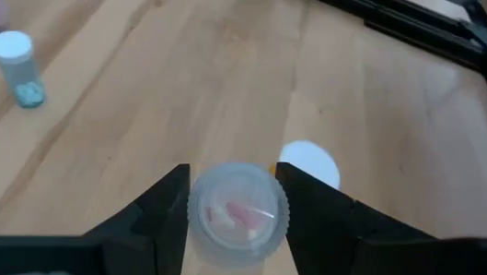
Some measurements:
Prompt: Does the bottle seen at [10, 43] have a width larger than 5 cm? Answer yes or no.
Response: No.

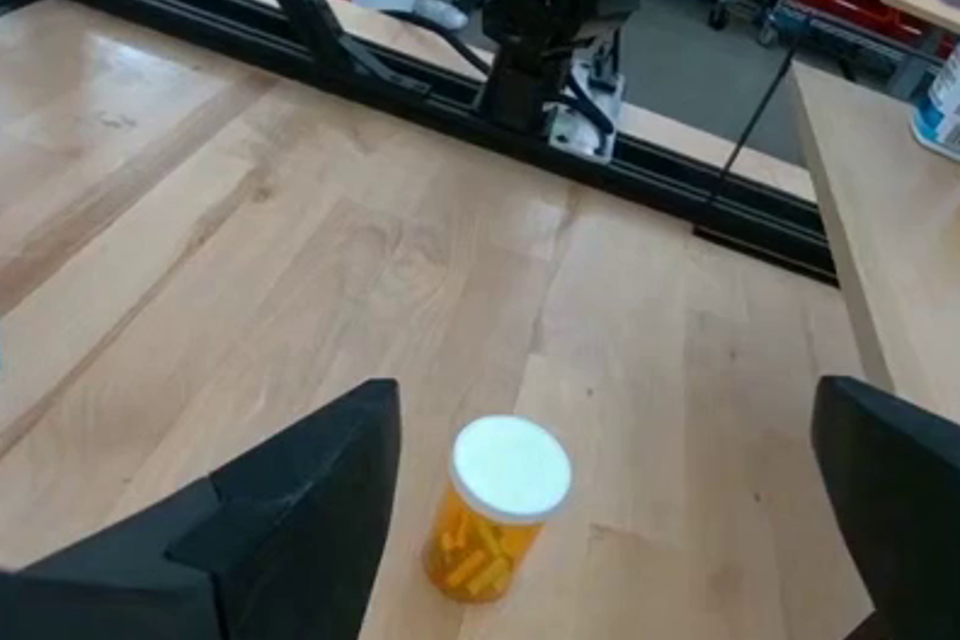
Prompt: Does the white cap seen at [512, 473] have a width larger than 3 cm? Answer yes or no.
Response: Yes.

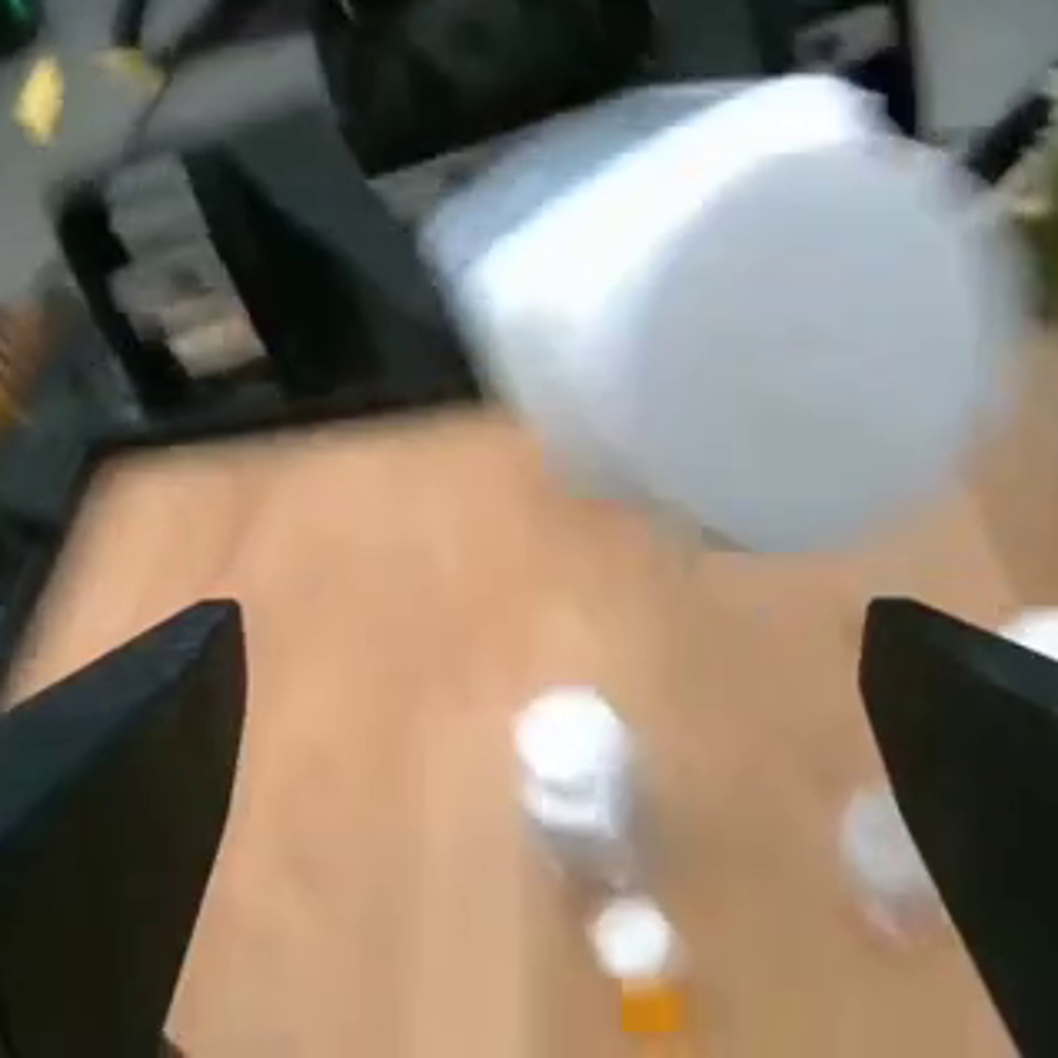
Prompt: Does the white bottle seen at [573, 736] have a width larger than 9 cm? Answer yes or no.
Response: No.

